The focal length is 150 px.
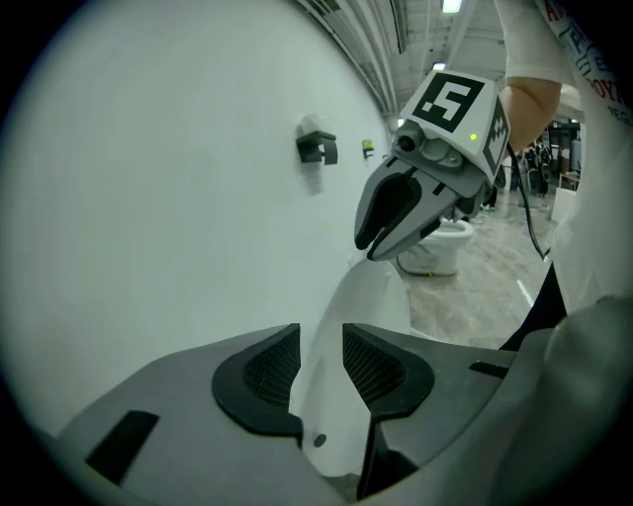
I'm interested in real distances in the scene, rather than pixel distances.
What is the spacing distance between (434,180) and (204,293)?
43.8 cm

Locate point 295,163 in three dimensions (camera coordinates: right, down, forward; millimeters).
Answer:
(-96, -335, 524)

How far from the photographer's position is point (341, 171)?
899mm

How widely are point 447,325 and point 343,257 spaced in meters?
0.82

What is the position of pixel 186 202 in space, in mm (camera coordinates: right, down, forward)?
(-280, -102, 244)

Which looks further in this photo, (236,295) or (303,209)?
(303,209)

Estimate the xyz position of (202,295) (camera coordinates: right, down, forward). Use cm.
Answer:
(-26.6, 10.2, 27.9)

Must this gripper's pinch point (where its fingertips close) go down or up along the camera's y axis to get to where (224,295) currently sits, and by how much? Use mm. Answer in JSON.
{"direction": "down", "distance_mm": 59}

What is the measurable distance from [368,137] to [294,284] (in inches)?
78.69

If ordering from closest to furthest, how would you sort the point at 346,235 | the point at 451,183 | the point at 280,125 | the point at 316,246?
the point at 451,183, the point at 280,125, the point at 316,246, the point at 346,235

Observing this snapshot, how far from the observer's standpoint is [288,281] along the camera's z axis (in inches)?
20.53

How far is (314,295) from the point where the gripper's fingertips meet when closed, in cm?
57.2

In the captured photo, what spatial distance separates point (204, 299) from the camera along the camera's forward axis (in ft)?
0.93

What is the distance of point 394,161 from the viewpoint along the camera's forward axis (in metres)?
0.15

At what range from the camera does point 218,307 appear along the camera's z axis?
1.013ft

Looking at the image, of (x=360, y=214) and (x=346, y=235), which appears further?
(x=346, y=235)

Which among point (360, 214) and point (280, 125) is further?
point (280, 125)

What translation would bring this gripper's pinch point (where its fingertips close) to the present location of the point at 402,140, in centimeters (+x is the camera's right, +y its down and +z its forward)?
(7.3, -16.3, 0.8)

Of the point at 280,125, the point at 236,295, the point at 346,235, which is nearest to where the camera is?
the point at 236,295

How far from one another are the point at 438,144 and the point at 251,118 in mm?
500

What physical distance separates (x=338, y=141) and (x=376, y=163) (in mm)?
1388

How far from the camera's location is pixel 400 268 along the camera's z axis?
4.272 feet

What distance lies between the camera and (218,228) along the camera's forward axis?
1.019ft

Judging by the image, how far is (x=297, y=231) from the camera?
55.6 centimetres

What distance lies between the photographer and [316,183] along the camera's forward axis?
649mm

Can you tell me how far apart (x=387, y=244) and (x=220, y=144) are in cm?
43.1

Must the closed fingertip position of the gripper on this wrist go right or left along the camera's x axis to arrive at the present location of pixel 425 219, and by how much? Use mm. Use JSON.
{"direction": "right", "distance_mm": 85}
